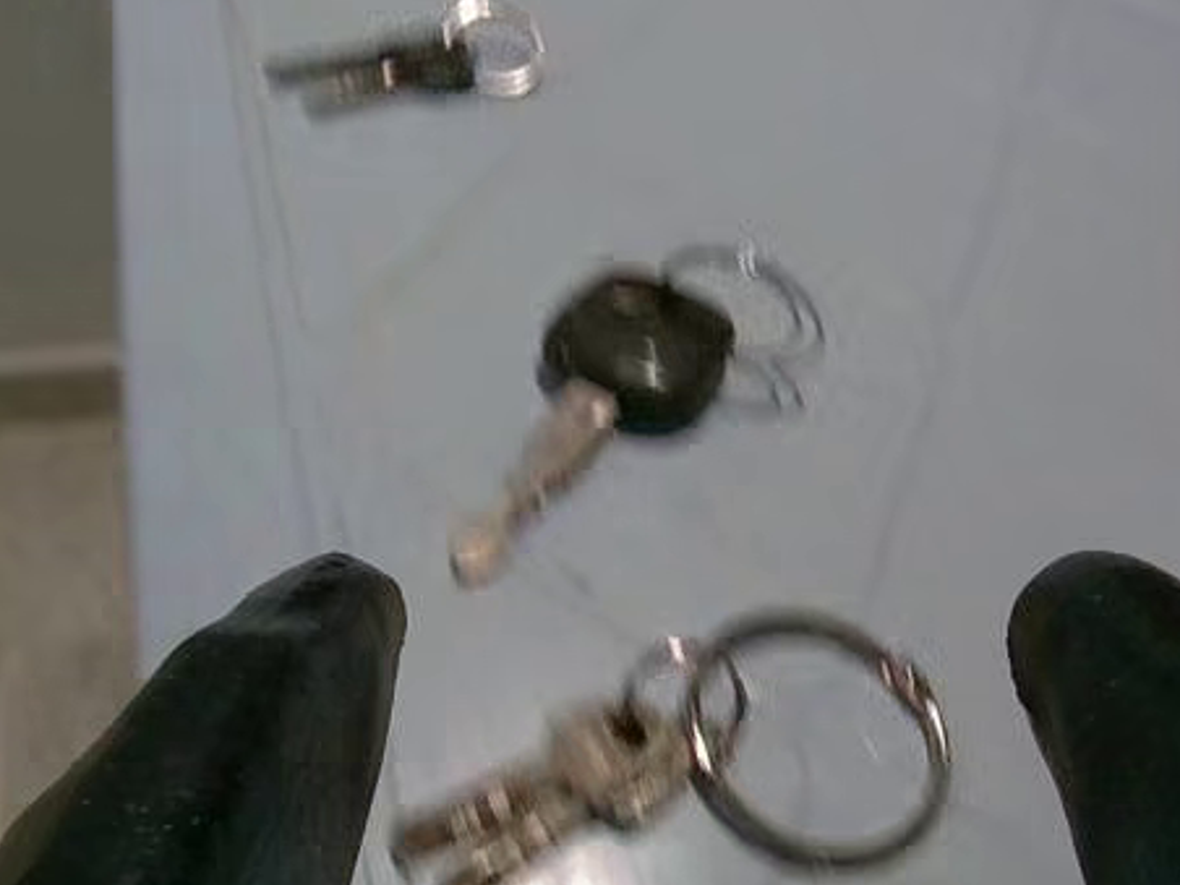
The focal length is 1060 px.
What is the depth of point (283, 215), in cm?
22.5
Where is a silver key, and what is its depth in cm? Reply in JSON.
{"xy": [609, 768], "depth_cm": 15.5}
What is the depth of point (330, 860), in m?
0.08
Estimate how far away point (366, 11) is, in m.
0.28
